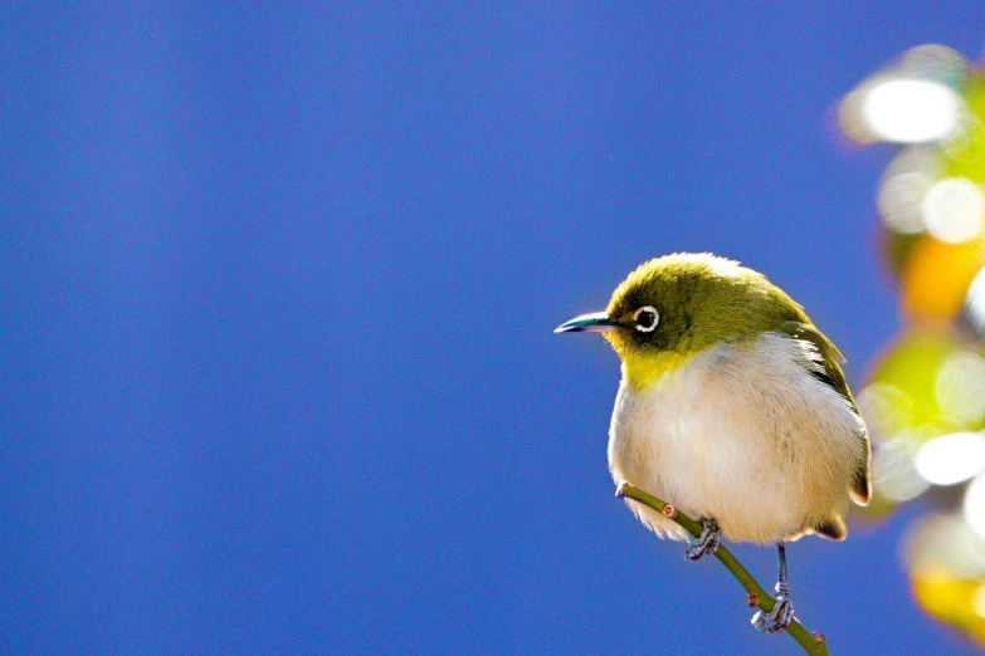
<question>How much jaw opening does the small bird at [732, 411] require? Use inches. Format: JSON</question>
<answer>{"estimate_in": 2.0}</answer>
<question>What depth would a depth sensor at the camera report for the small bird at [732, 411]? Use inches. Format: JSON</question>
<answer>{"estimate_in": 10.5}</answer>
